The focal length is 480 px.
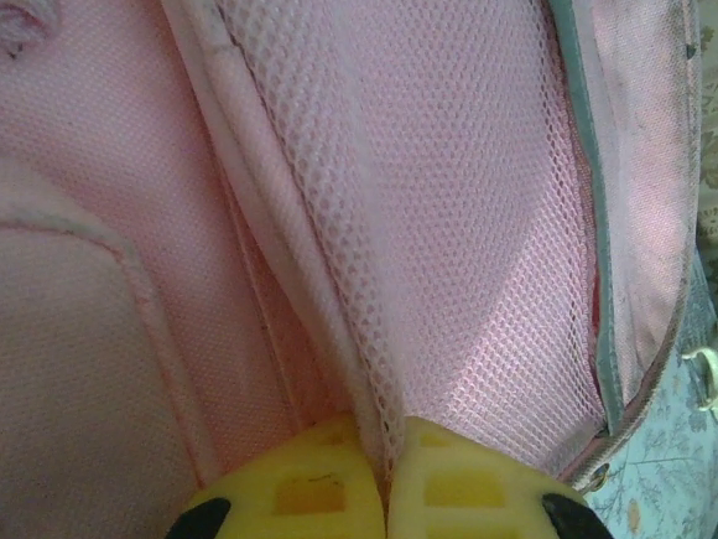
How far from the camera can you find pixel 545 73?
10.5 cm

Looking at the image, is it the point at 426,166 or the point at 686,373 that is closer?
the point at 426,166

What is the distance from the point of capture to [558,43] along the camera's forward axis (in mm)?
107

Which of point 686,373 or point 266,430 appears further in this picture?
point 686,373

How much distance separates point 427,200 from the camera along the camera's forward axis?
0.285 feet

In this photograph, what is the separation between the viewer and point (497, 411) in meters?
0.102

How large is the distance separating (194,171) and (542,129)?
0.244 ft

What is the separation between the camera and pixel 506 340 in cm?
10.0

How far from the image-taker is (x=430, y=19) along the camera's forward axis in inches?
3.42

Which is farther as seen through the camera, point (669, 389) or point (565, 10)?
point (669, 389)

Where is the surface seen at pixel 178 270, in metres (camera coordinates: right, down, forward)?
(-0.027, 0.000, 0.074)

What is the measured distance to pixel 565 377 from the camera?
11.4 centimetres

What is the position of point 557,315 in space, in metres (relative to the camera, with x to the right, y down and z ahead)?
(0.047, 0.011, 0.111)

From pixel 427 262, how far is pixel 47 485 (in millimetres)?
65

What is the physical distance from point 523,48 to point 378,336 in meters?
0.071

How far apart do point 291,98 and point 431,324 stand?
0.151ft

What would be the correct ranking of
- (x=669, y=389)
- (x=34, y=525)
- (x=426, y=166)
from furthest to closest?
(x=669, y=389) > (x=426, y=166) > (x=34, y=525)

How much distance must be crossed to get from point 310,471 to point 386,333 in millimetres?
23

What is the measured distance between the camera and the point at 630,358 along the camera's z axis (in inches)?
5.15

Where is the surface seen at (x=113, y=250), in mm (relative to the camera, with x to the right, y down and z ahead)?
(-35, -3, 69)

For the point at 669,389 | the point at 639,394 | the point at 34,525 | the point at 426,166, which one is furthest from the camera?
the point at 669,389

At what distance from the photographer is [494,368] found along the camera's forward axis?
9.9cm

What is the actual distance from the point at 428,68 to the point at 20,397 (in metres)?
0.081
